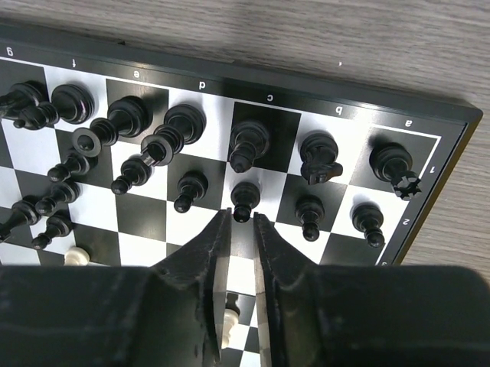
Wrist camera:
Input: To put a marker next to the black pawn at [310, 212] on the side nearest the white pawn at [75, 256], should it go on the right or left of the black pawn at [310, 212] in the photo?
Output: Left.
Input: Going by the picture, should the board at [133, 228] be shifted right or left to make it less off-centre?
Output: Right.
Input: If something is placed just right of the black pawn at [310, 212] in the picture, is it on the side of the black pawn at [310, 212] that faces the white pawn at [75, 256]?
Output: No.
